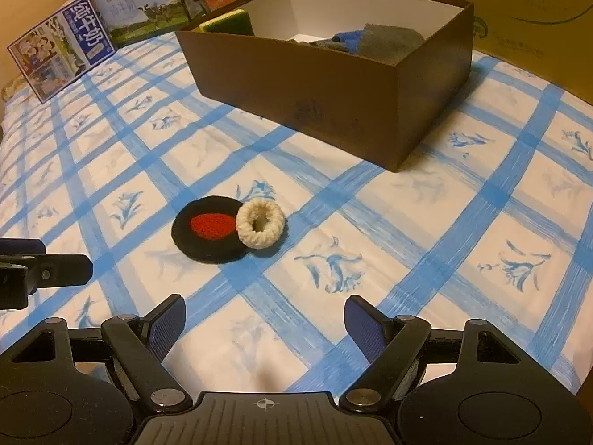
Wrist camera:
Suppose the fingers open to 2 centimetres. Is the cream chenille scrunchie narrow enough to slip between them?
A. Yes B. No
B

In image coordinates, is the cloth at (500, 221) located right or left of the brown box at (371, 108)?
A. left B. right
B

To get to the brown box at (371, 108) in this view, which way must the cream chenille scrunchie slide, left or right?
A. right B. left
A

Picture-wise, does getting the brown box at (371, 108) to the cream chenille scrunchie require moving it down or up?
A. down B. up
A

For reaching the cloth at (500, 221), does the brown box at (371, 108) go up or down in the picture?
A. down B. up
A

